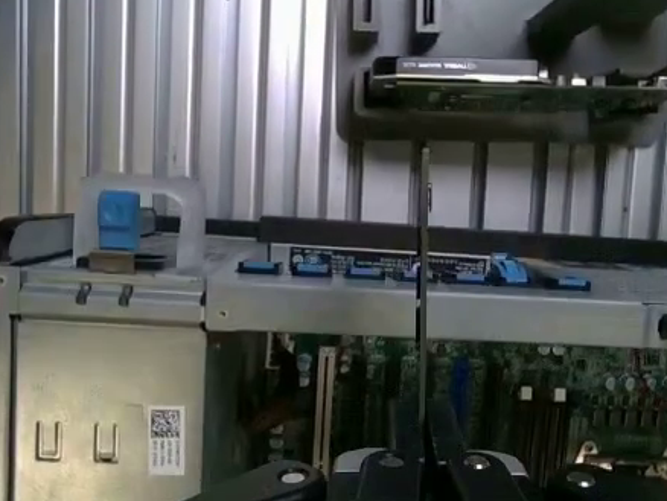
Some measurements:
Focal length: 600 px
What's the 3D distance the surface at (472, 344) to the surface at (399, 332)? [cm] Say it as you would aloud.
seventeen centimetres
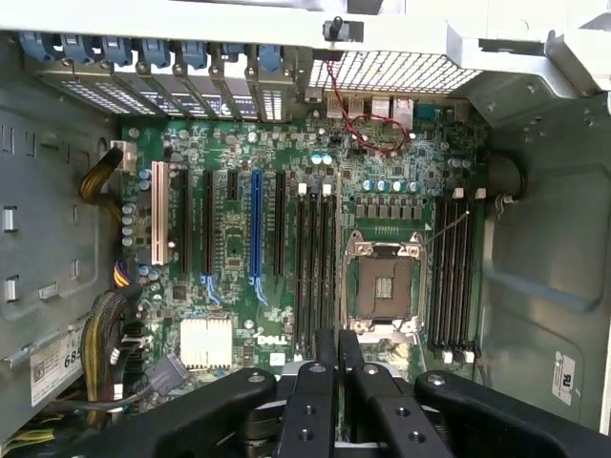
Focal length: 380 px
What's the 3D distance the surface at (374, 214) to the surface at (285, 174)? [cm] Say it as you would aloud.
nine centimetres
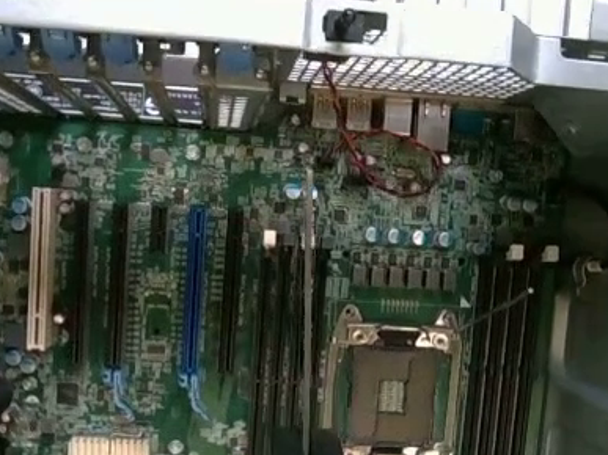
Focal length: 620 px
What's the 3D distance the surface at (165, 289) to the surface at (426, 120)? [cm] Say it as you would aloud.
seventeen centimetres
